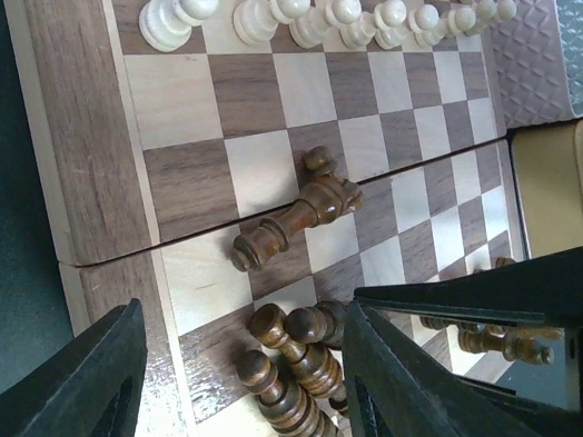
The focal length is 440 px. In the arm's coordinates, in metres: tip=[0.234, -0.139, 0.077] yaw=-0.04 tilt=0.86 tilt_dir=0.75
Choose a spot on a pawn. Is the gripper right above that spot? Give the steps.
Pawn: at (168, 17)
Going straight down, the gripper lands at: (152, 302)
Gap right in the image ≈ -0.004 m
Gap up in the image ≈ 0.083 m
Image right, in the arm's axes = (cos(yaw), sin(yaw)) = (cos(-0.04), sin(-0.04)) = (0.999, -0.040)
Image up, in the arm's axes = (-sin(yaw), cos(yaw)) = (0.040, 0.999)
Move = gap right × image right + gap up × image up = -0.004 × (0.999, -0.040) + 0.083 × (0.040, 0.999) = (-0.001, 0.083) m
Target = tip + move = (0.234, -0.139) + (-0.001, 0.083) = (0.233, -0.056) m
Length of the move = √((-0.001)² + 0.083²) = 0.083 m
Lined up (within 0.02 m)? 0.083 ≥ 0.02, so no
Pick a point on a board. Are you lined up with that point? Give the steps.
Board: at (435, 220)
Going straight down, the gripper lands at: (152, 302)
Gap right in the image ≈ 0.162 m
Gap up in the image ≈ 0.028 m
Image right, in the arm's axes = (cos(yaw), sin(yaw)) = (cos(-0.04), sin(-0.04)) = (0.999, -0.040)
Image up, in the arm's axes = (-sin(yaw), cos(yaw)) = (0.040, 0.999)
Move = gap right × image right + gap up × image up = 0.162 × (0.999, -0.040) + 0.028 × (0.040, 0.999) = (0.163, 0.021) m
Target = tip + move = (0.234, -0.139) + (0.163, 0.021) = (0.397, -0.118) m
Length of the move = √(0.163² + 0.021²) = 0.164 m
Lined up (within 0.02 m)? 0.164 ≥ 0.02, so no
